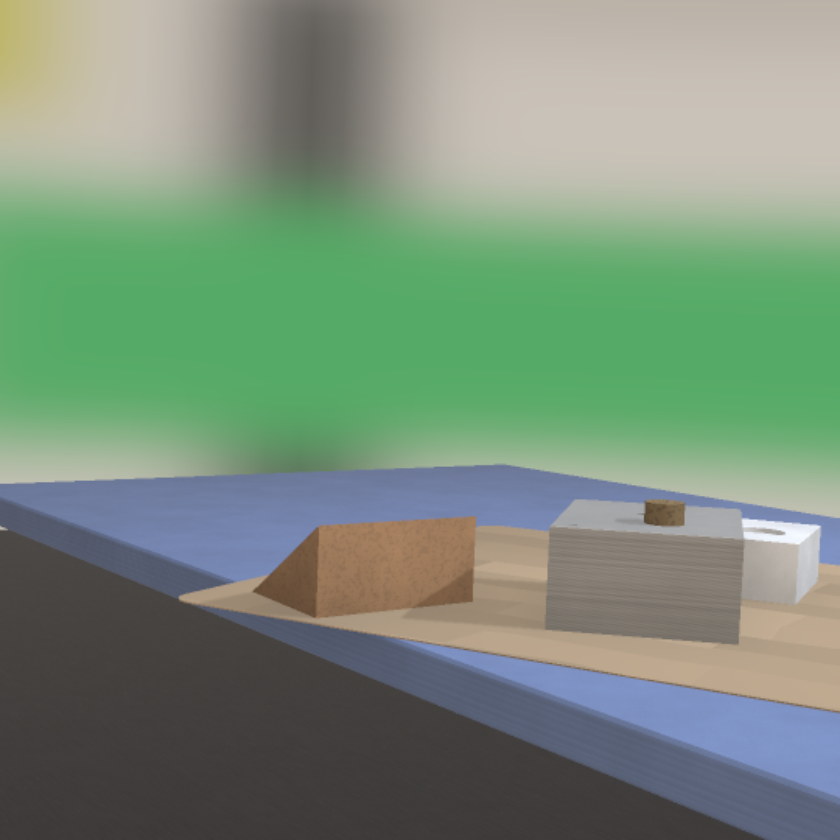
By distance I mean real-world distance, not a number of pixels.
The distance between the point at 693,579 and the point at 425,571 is 7.0 inches.
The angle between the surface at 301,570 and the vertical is 0°.
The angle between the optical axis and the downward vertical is 86°.
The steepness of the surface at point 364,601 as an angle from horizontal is 90°.
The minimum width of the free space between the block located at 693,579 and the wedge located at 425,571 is 2.3 inches.
